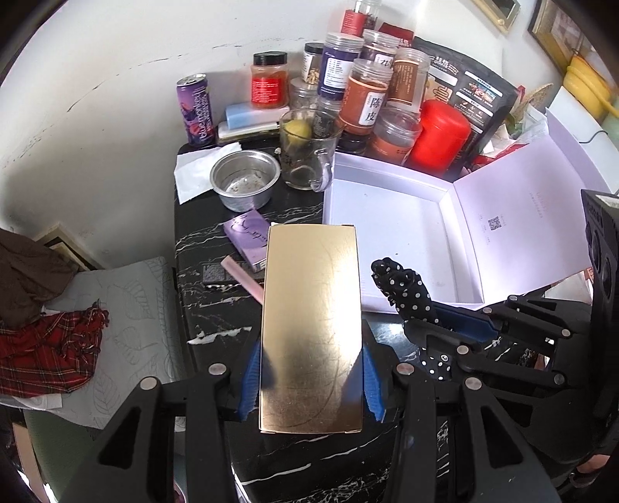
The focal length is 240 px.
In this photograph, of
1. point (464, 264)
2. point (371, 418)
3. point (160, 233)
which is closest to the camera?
point (371, 418)

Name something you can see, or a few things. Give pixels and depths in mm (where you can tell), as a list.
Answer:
- glass cup (306,151)
- open white box (387,217): 357 mm
- steel bowl (246,178): 354 mm
- red canister (441,136): 316 mm
- purple can (195,110): 318 mm
- flat gold box (312,310): 101 mm

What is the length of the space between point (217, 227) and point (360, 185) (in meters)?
0.240

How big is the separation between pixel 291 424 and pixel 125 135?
21.31 inches

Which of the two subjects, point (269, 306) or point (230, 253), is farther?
point (230, 253)

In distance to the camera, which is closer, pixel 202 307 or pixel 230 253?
pixel 202 307

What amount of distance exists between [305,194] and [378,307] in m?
0.203

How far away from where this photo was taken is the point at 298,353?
0.095 m

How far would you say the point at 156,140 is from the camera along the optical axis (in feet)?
1.214

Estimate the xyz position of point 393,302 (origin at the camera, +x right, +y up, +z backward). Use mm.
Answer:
(58, -28, -155)

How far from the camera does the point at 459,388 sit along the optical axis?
0.065 meters

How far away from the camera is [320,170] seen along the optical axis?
1.003 feet

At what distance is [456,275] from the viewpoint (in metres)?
0.320

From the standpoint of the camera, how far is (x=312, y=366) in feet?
0.306

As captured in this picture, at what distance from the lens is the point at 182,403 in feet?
0.205

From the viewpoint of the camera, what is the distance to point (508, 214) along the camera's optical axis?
0.804 ft

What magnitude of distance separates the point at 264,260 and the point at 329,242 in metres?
0.165

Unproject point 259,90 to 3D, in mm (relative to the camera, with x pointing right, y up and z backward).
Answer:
(-84, 292, -324)
